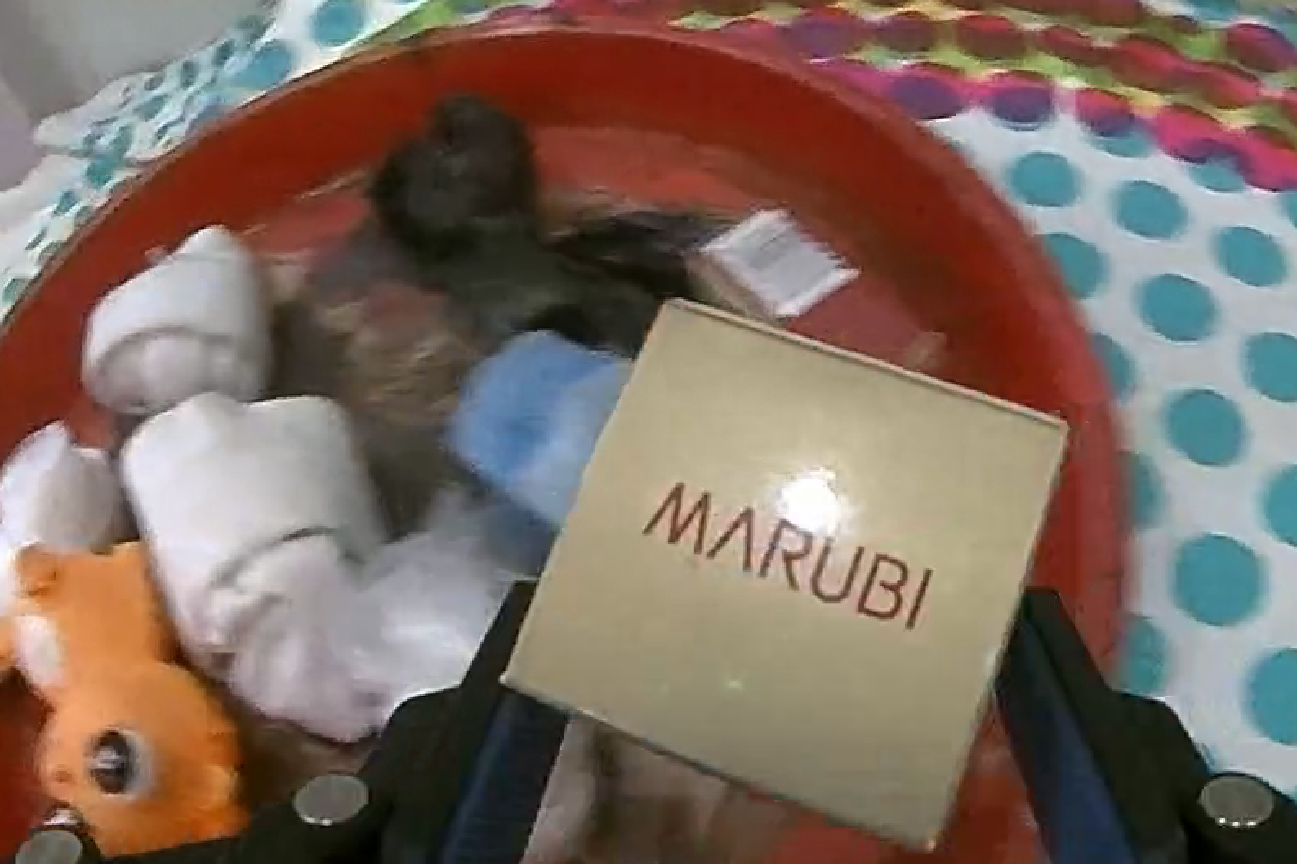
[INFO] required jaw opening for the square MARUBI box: 1.7 inches
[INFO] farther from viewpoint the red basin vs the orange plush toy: the red basin
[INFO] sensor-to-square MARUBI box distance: 3.5 inches
